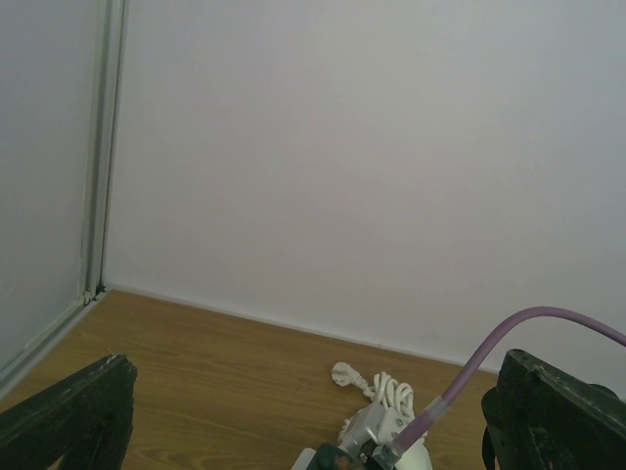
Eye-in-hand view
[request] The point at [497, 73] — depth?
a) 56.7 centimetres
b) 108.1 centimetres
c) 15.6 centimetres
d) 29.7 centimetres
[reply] a) 56.7 centimetres
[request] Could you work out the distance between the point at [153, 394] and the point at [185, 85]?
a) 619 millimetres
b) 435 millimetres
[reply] b) 435 millimetres
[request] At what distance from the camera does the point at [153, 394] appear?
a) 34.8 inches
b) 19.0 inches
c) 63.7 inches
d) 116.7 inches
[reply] b) 19.0 inches
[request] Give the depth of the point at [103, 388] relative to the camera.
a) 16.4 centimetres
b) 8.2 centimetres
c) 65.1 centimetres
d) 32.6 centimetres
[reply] b) 8.2 centimetres
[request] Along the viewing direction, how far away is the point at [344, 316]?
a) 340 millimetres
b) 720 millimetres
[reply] b) 720 millimetres
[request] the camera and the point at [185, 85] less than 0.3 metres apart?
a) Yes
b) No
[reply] b) No
